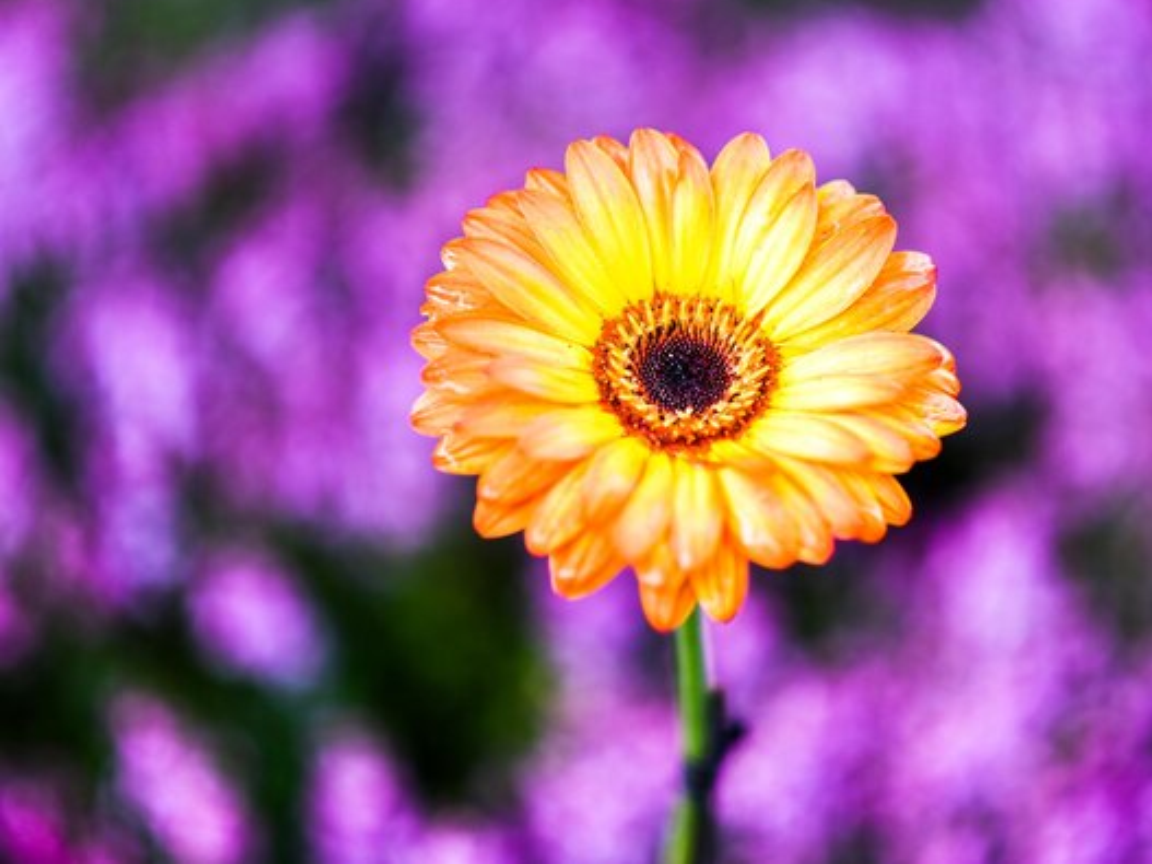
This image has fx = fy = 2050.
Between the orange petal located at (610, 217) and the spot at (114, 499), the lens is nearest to the orange petal located at (610, 217).
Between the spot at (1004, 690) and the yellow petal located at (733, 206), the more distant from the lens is the spot at (1004, 690).
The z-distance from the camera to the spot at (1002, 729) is 17.9 inches.
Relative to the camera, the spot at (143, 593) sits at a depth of 19.8 inches.
